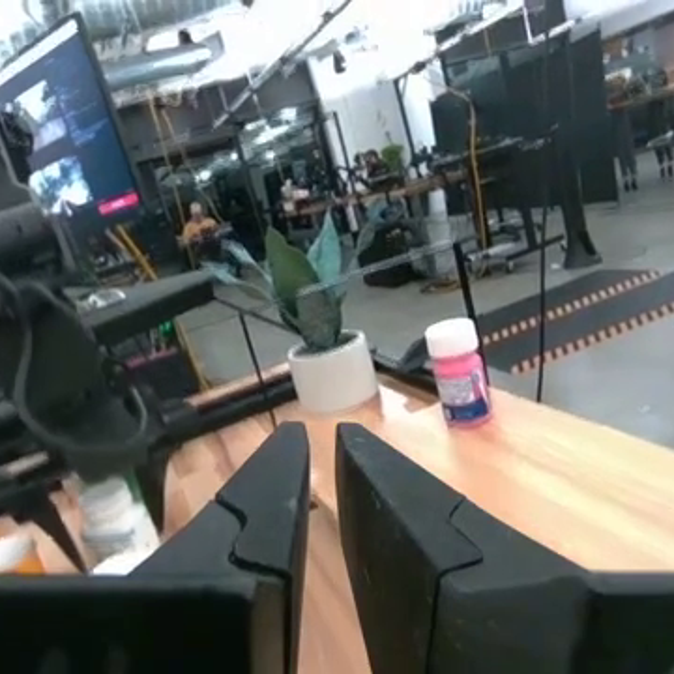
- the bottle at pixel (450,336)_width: 37 millimeters
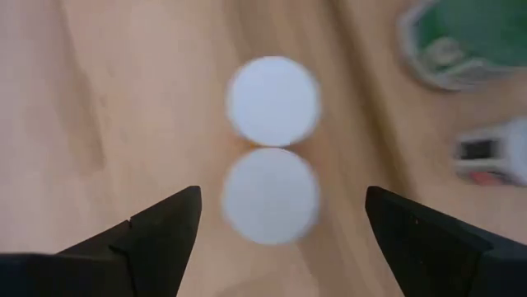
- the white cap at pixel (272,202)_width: 44 millimeters
